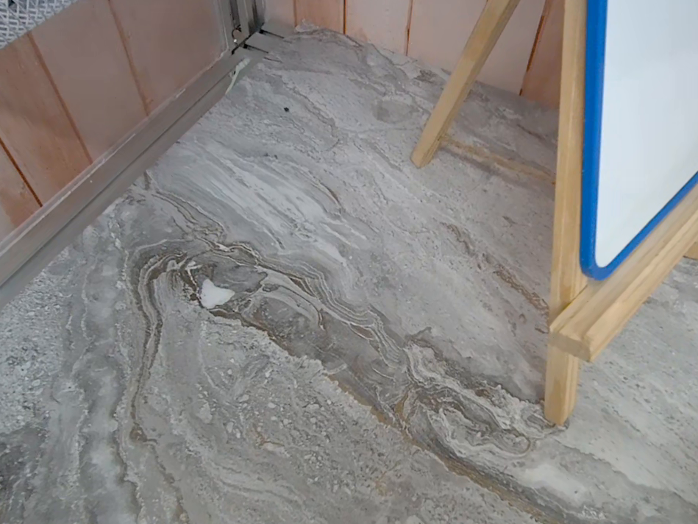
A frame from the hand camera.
What is the true 3D distance from point (360, 486) to point (407, 332)? A rough figure will do. Tell me briefly. The distance from point (360, 486) to point (407, 332) is 9 cm.
What is the true 3D distance from point (683, 522) to point (510, 108)? A rough figure will do. Tell me briefly. The distance from point (683, 522) to point (510, 108) is 34 cm.
What is the true 3D distance from point (472, 461) to point (193, 233)? A rough figure will do. Tell me briefly. The distance from point (472, 461) to point (193, 233) is 23 cm.
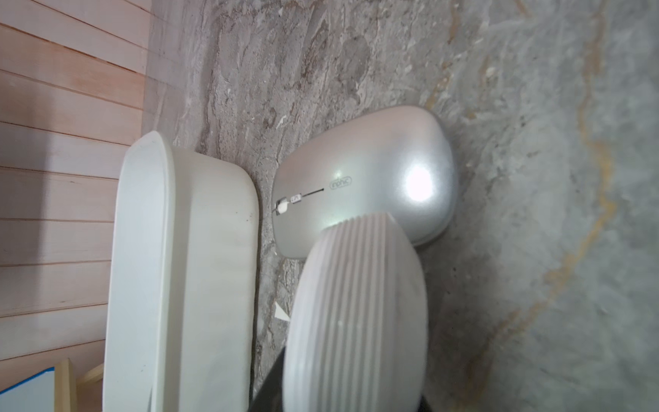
What is the true 3D distance from point (626, 123) to point (124, 315)? A rough figure will do. Tell me briefly. The distance from point (626, 123) to point (124, 315) is 34 cm.
What is the true 3D distance from point (144, 59) to point (461, 19)? A rough figure will do. Tell me briefly. The distance from point (144, 59) to point (461, 19) is 60 cm.
What is the true 3D distance from point (507, 297) to point (204, 29)? A rough figure will do. Tell me briefly. The distance from point (507, 297) to point (204, 29) is 34 cm.
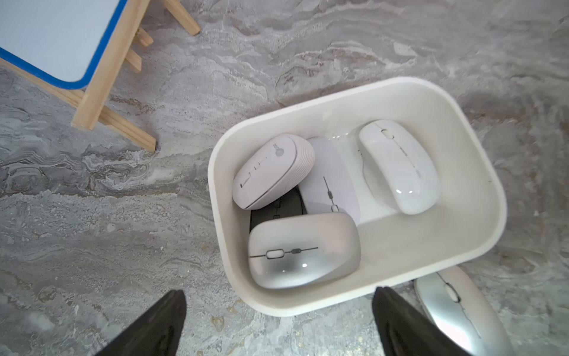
What is the true 3D distance from point (354, 178) to point (351, 236)? A rough figure will do. Tell me briefly. The distance from point (354, 178) to point (351, 236) is 8 cm.
What is the true 3D distance from point (211, 186) to point (311, 317)? A rough figure will do. Tell me briefly. The distance from point (211, 186) to point (311, 317) is 16 cm.
What is the true 3D distance from point (193, 27) to point (272, 14)? A rough figure will do. Tell me briefly. The distance from point (193, 27) to point (272, 14) is 12 cm.
